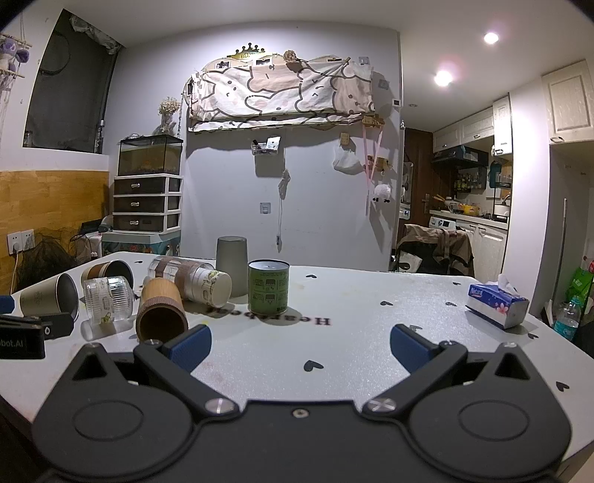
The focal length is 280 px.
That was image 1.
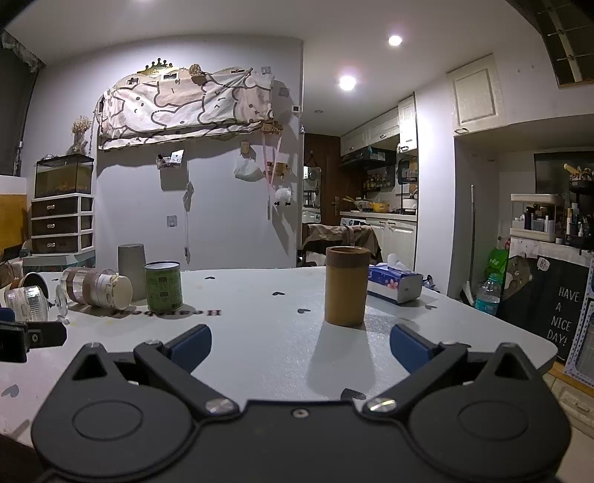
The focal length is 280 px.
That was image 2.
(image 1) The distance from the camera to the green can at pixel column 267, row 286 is 0.46 m.
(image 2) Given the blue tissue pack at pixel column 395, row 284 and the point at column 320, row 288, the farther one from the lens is the point at column 320, row 288.
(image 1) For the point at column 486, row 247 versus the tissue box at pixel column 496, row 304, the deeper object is the point at column 486, row 247.
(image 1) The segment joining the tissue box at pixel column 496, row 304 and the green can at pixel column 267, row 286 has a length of 0.44 m.
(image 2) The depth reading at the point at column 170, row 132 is 1.18 m.
